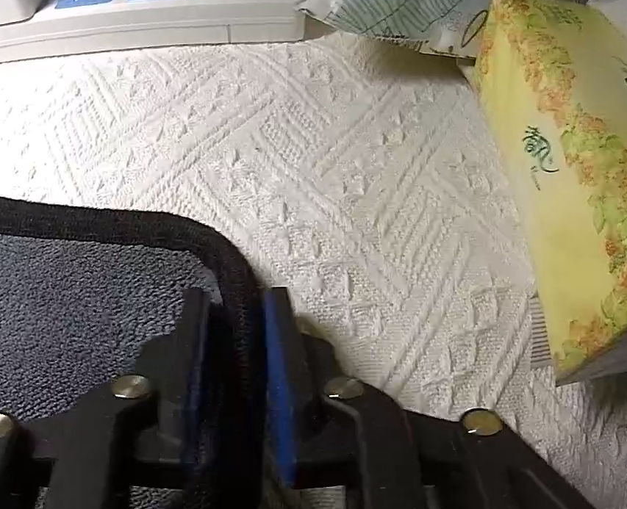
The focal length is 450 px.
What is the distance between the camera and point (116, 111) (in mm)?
180

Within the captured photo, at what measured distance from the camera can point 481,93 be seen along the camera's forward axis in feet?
0.536

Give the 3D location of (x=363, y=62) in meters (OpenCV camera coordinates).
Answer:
(0.028, -0.096, 0.216)

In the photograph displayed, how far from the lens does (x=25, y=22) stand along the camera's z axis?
18.0 centimetres

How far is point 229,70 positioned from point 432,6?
10.1 cm

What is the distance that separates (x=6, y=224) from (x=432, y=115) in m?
0.185

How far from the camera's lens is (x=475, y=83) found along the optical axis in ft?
0.546

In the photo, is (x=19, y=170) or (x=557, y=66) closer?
(x=557, y=66)

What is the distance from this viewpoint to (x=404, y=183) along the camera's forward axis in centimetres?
17.4

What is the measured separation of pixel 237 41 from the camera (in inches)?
8.49

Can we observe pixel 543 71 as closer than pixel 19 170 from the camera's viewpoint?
Yes

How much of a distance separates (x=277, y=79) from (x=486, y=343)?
0.483ft

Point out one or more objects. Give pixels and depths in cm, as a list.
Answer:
- wipes pack [403, 3]: 16.8 cm
- yellow tissue box [624, 179]: 8.5 cm

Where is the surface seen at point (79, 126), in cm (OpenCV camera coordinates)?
(-10.2, -5.4, 17.3)

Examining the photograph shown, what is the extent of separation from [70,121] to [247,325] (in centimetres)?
12.6

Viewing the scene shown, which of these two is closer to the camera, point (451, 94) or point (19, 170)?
point (19, 170)

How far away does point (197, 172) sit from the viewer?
0.545 ft

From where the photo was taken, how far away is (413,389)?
13.1 centimetres
